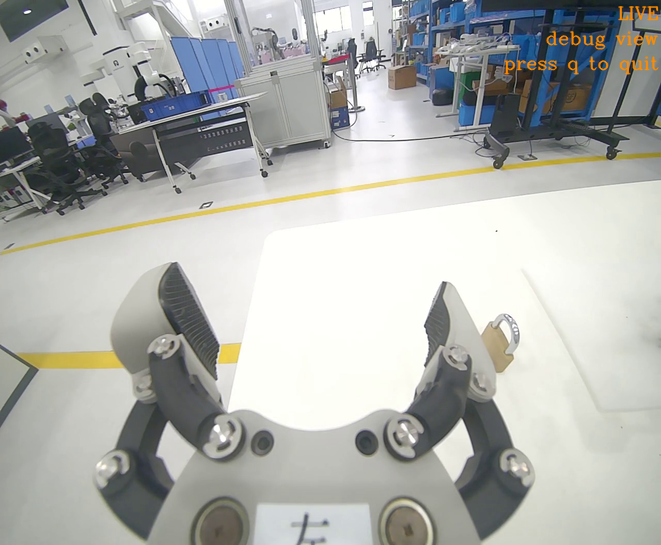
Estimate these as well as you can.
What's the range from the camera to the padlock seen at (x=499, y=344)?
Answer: 0.25 m
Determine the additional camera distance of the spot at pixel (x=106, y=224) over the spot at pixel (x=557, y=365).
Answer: 2.33 m
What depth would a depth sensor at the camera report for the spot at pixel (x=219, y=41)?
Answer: 4.89 m
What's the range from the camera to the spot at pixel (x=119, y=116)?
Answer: 2.92 m
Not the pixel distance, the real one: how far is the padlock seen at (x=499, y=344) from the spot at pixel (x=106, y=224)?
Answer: 3.49 m
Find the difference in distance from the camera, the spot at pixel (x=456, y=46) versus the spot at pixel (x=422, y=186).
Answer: 0.42 m
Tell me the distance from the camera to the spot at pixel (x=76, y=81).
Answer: 3.80 m
